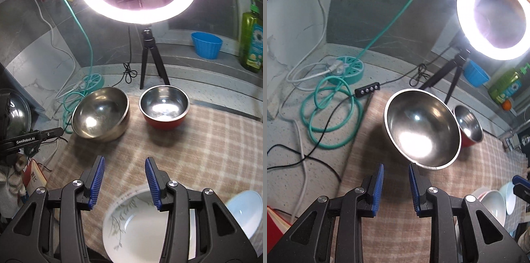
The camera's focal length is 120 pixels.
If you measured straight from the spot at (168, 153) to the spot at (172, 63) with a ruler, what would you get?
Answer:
313 mm
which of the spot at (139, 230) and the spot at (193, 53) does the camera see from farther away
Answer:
The spot at (193, 53)
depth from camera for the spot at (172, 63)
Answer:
374 mm
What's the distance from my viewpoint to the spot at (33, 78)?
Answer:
354 mm
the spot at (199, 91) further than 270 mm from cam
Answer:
Yep
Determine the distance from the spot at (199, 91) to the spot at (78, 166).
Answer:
429 mm
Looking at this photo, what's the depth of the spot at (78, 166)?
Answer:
294 mm
